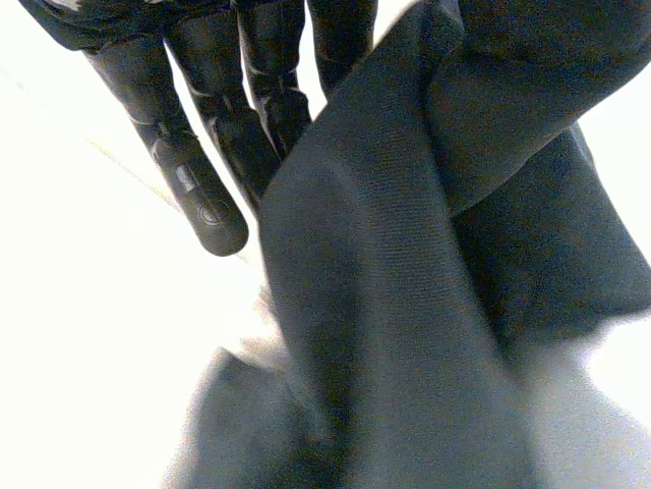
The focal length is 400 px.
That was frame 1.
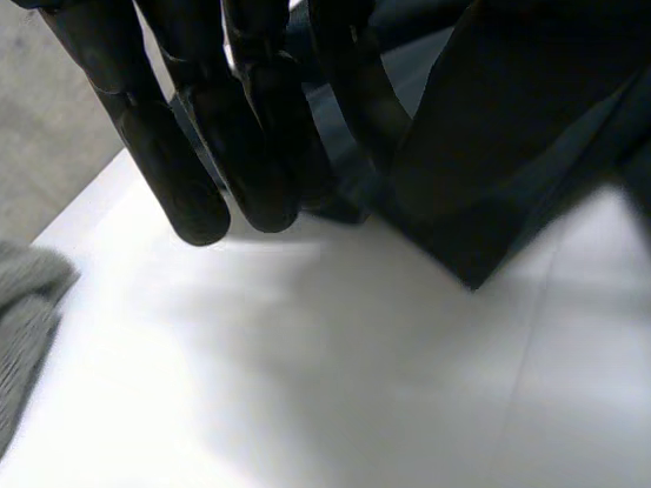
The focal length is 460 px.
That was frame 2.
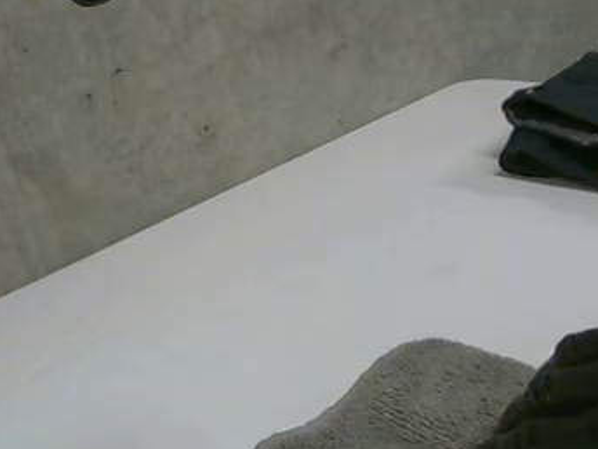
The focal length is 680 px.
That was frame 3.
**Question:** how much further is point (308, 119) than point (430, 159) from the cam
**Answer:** 0.115 meters.

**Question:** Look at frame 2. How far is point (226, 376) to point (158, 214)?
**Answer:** 0.190 meters.

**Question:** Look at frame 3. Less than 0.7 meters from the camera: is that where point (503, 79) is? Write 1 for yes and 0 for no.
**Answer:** 0

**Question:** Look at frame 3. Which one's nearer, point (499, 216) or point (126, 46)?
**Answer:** Point (499, 216).

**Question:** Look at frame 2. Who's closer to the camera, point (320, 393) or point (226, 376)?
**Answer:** Point (320, 393).

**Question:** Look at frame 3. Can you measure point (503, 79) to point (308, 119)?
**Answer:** 0.400 meters.

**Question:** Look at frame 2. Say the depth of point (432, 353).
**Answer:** 0.125 meters.

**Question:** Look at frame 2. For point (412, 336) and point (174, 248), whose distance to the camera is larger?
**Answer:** Point (174, 248).

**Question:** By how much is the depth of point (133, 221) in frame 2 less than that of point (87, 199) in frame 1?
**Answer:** 0.080 meters.

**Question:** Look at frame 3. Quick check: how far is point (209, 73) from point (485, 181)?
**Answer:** 0.326 meters.

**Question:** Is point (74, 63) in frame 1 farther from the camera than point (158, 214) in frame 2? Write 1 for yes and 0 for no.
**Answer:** 1

